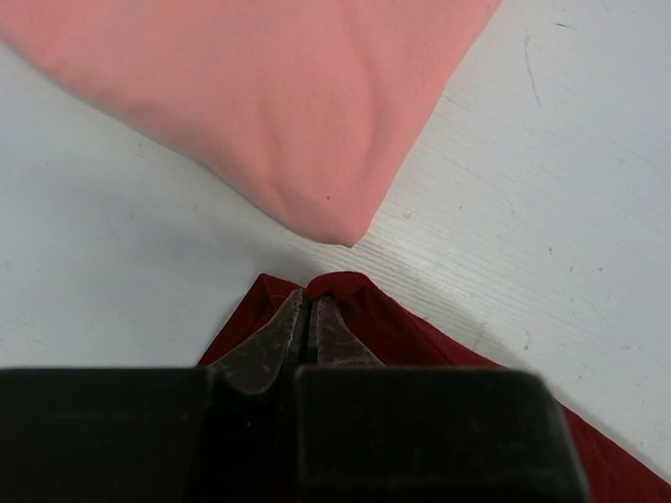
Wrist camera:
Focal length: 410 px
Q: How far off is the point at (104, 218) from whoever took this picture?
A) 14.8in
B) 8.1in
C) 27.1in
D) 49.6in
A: B)
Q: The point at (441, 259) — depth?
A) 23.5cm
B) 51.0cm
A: A)
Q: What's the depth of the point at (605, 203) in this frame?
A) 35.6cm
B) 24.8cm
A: B)
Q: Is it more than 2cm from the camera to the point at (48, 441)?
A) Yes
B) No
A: A)
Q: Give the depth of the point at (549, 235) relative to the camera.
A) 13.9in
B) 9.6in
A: B)
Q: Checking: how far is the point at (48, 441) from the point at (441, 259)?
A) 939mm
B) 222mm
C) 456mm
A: B)
